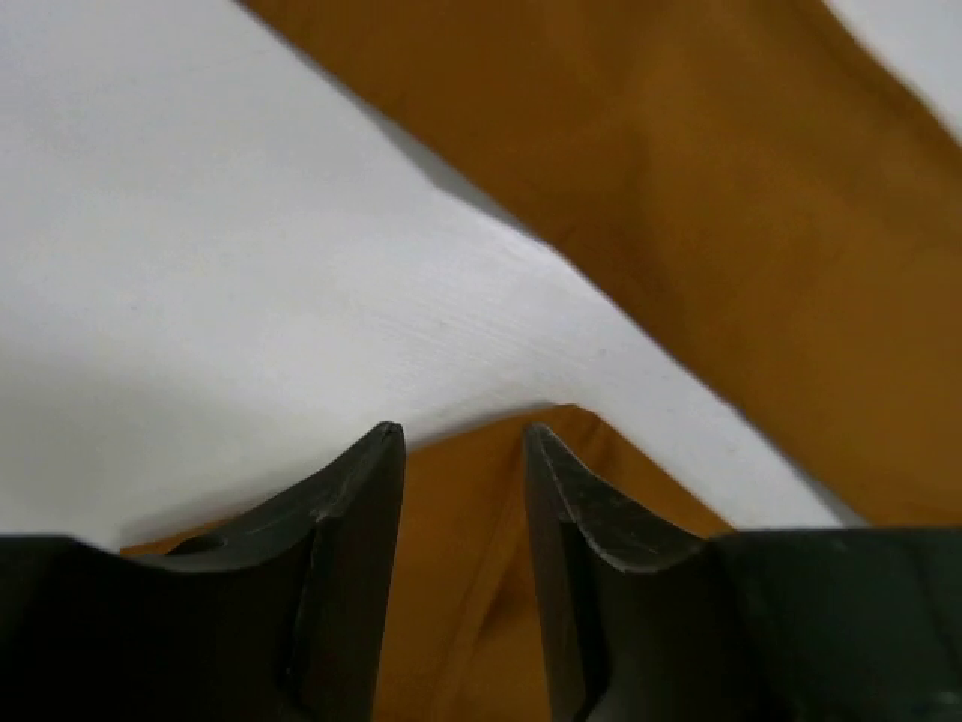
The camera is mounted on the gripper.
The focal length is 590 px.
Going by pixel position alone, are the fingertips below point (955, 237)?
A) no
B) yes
B
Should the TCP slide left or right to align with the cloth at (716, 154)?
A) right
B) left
A
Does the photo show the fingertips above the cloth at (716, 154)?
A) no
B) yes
A
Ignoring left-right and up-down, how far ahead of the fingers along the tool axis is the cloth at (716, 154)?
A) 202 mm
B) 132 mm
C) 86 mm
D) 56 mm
A
